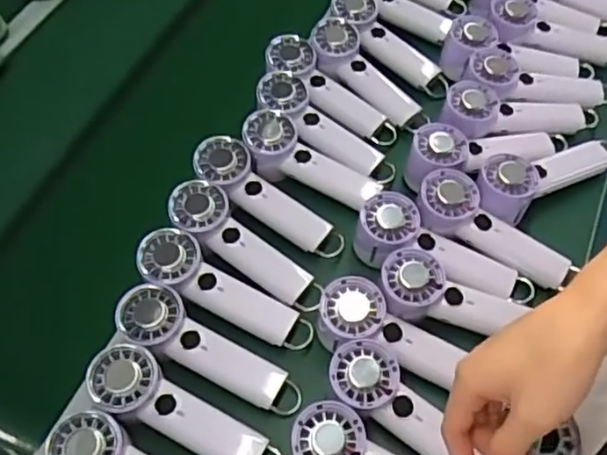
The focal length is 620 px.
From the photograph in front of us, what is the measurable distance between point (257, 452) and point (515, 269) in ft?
1.044

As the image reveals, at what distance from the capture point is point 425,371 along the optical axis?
588 millimetres

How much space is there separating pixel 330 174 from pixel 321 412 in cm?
28.6

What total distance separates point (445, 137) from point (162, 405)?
0.409m

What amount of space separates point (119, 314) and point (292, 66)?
1.203 feet

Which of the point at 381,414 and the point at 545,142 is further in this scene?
the point at 545,142

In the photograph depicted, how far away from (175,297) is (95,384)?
0.108 m

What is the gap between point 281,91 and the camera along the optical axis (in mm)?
748

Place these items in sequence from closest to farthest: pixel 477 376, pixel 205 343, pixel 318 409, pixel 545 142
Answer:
pixel 477 376
pixel 318 409
pixel 205 343
pixel 545 142

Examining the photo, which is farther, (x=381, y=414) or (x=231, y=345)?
(x=231, y=345)

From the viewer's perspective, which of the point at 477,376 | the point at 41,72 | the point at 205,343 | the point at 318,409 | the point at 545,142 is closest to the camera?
the point at 477,376

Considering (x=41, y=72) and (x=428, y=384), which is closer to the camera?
(x=428, y=384)

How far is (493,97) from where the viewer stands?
28.86 inches

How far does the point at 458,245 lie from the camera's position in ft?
2.134

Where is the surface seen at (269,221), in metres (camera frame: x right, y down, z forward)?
(-0.038, -0.006, 0.696)

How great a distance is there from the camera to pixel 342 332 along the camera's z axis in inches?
23.05

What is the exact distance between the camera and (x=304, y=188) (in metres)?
0.720

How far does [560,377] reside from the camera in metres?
0.339

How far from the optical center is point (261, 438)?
579mm

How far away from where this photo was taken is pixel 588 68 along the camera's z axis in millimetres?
795

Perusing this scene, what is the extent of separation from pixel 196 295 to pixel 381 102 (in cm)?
34.1

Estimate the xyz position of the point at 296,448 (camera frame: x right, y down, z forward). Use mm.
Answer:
(-6, 186, 525)

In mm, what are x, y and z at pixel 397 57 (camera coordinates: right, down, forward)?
(125, -226, 820)
